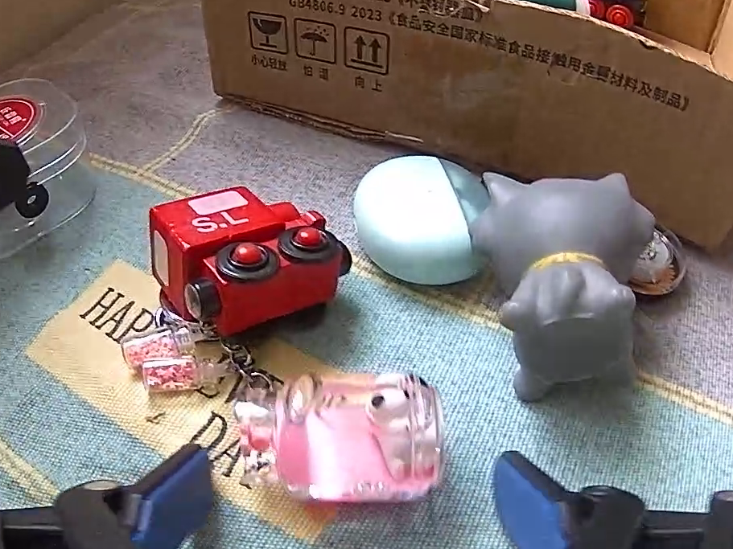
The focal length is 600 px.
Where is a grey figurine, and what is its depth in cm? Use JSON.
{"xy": [564, 246], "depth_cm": 16.6}
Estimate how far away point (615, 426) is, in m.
0.170
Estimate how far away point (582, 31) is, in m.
0.180
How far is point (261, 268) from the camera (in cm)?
16.8
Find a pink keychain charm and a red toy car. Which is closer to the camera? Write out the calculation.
Pink keychain charm: at (335, 438), depth ≈ 12.9 cm
Red toy car: at (233, 260), depth ≈ 16.6 cm
Compare the depths: 12.9 < 16.6
Answer: pink keychain charm
